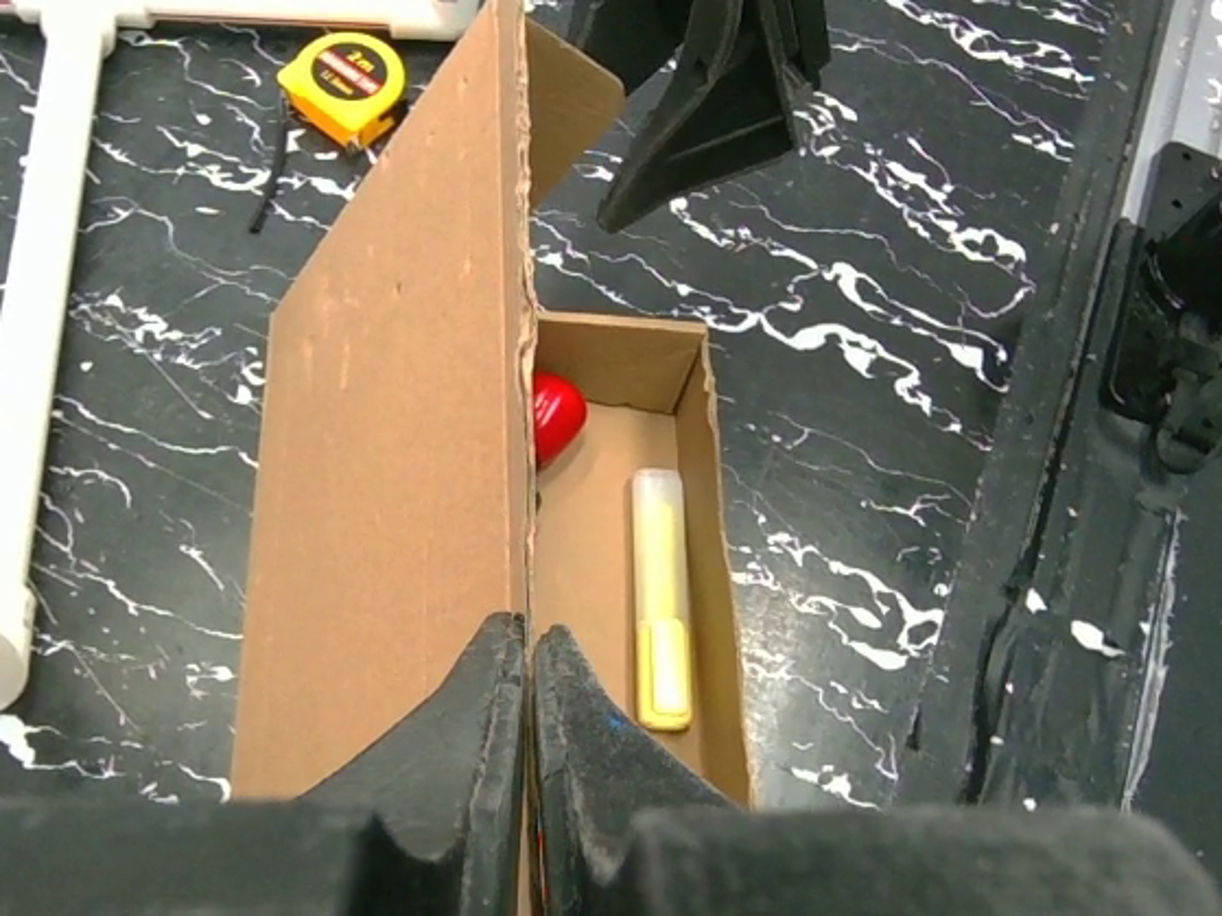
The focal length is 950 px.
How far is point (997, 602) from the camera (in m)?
0.46
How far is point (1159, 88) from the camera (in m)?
0.60
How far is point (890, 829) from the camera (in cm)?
3.3
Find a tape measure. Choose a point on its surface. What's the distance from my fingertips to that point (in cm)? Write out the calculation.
Where the fingertips would meet: at (527, 637), depth ~ 14.9 cm
Tape measure: at (344, 79), depth ~ 49.2 cm
Ahead = object depth - fingertip depth = 49.2 - 14.9 = 34.3 cm
Right of the fingertips ~ -10.1 cm
Down from the fingertips ~ -25.1 cm
Straight-line distance = sqrt(ahead**2 + right**2 + down**2) = sqrt(34.3**2 + (-10.1)**2 + (-25.1)**2) = 43.7 cm
